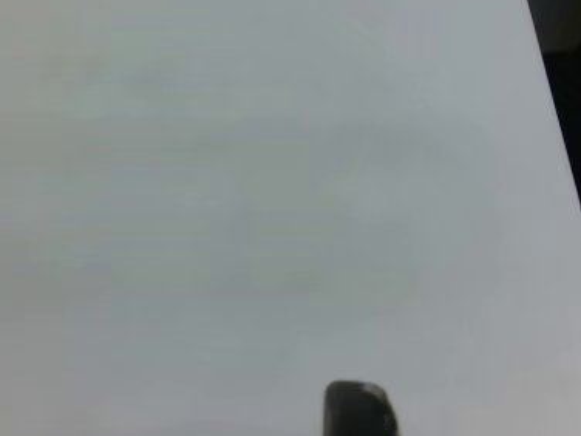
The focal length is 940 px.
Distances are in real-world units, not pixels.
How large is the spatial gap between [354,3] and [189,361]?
0.261 meters

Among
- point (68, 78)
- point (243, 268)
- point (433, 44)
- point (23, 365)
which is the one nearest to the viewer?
point (23, 365)

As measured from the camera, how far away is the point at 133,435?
1.529 ft

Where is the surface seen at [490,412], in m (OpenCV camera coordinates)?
(0.100, 0.098, 0.492)

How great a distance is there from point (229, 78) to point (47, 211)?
139 millimetres

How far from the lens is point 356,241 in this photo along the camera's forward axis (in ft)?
1.733

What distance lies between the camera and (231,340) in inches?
19.46

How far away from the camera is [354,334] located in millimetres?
503

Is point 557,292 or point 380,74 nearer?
point 557,292

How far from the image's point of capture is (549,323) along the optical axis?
0.519 meters

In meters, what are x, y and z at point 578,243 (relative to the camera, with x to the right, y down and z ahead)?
(0.159, 0.014, 0.544)

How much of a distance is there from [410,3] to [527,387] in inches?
9.97

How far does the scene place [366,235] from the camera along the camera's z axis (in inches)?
20.91

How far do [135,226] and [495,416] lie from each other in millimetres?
213

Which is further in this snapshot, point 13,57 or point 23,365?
point 13,57

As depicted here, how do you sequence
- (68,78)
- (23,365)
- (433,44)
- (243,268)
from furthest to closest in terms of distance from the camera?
(433,44) > (68,78) > (243,268) > (23,365)

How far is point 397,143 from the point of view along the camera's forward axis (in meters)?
0.561

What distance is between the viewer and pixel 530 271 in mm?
532

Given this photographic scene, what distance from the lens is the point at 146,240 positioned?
1.689 ft

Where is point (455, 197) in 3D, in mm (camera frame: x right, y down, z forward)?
(93, -12, 549)

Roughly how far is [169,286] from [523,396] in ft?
0.624

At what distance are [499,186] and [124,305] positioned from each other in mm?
225
